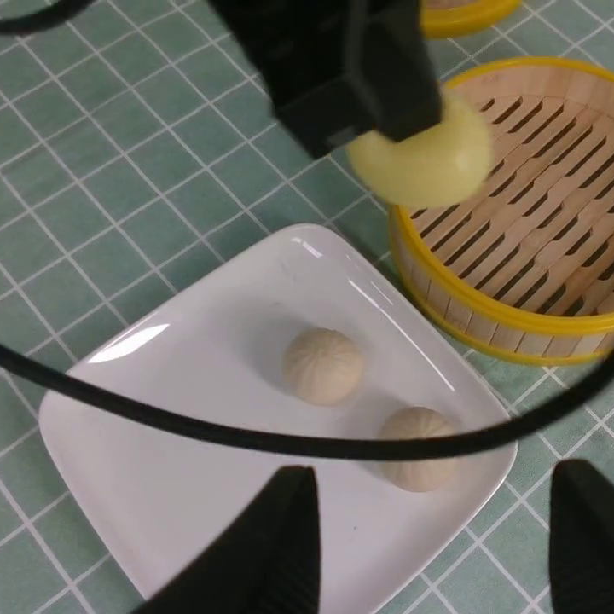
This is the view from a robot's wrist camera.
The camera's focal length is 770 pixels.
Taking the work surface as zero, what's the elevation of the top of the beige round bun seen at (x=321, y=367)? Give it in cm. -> It reaches 4.3 cm.
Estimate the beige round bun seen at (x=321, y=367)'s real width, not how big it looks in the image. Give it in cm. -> Roughly 5.1 cm.
